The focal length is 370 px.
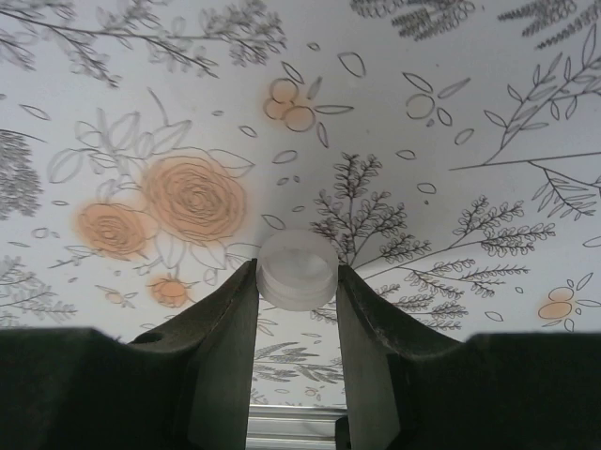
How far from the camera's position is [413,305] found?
6.40 inches

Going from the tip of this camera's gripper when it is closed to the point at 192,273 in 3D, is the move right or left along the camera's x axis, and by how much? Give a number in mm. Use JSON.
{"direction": "left", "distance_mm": 46}

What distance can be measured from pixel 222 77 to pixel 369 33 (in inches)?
1.76

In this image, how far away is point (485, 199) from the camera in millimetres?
128

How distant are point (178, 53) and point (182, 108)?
16mm

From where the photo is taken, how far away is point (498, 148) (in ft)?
0.38

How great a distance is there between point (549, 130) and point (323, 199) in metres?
0.07

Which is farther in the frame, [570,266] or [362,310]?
[570,266]

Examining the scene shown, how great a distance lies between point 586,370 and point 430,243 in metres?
0.11

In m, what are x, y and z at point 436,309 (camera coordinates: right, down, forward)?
(0.059, 0.038, 0.163)

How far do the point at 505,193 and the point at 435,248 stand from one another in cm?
3.2

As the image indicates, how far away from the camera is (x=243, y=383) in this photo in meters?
0.10

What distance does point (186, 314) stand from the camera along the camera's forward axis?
0.301 ft

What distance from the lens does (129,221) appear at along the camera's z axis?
14.8cm

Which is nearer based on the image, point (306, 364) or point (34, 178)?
point (34, 178)

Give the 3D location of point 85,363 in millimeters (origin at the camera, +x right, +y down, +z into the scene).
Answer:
(-21, 13, 35)

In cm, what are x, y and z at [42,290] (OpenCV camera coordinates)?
(-12.7, 3.3, 17.8)

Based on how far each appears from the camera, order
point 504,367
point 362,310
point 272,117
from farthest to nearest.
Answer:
point 272,117
point 362,310
point 504,367

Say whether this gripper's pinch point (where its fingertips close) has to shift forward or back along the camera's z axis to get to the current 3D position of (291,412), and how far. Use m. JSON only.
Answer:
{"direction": "forward", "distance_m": 0.080}

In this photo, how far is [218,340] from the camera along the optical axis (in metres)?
0.07

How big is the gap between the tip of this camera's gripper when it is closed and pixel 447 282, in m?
0.06

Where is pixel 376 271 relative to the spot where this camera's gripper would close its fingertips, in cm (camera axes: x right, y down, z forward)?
(3.2, 0.1, 0.3)

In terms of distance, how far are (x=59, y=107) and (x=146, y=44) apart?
40mm

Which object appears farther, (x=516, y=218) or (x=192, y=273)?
(x=192, y=273)

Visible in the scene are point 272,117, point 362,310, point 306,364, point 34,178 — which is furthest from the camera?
point 306,364

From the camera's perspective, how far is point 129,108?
4.70 inches

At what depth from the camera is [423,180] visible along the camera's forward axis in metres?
0.13
